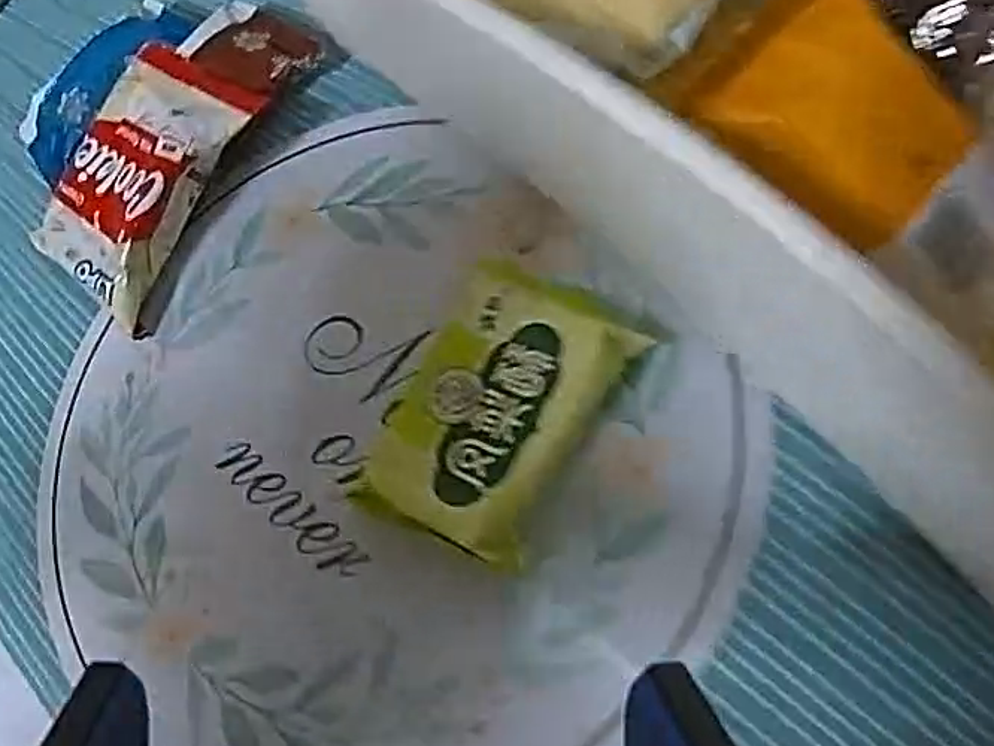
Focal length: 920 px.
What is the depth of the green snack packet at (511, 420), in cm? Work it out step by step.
Physical size ≈ 4.2 cm
Endpoints: (418, 362), (570, 457)
Size in pixels = √((570 - 418)² + (457 - 362)²) = 179 px
Depth = focal length · physical size / size in pixels = 920 · 4.2 / 179 = 21.6 cm
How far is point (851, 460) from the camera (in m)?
0.176
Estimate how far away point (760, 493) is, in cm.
18.8
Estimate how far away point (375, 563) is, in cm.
21.8
